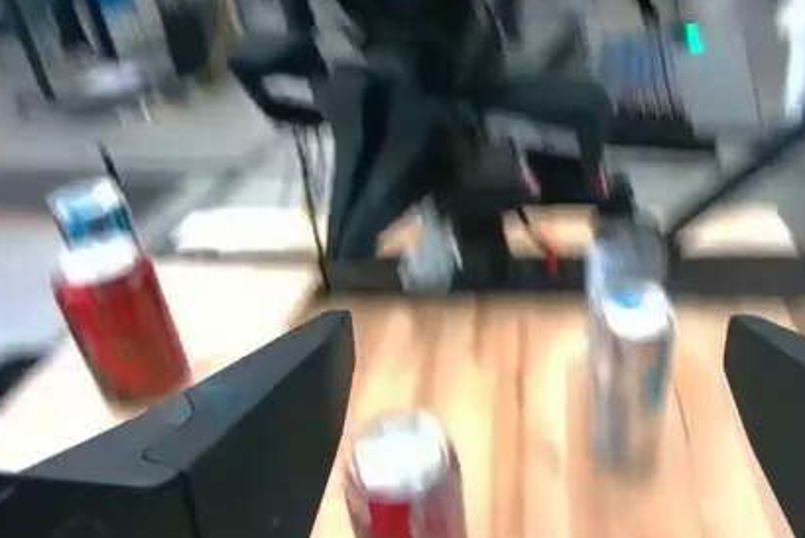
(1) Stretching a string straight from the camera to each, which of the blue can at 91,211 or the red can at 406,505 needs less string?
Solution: The red can.
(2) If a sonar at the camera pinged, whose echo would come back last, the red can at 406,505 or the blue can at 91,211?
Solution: The blue can.
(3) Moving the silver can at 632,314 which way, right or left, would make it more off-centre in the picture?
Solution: Right.
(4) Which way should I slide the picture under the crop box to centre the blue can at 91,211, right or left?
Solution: Right.
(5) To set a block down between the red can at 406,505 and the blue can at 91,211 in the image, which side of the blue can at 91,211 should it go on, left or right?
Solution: Right.
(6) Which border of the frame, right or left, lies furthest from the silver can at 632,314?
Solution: Left.
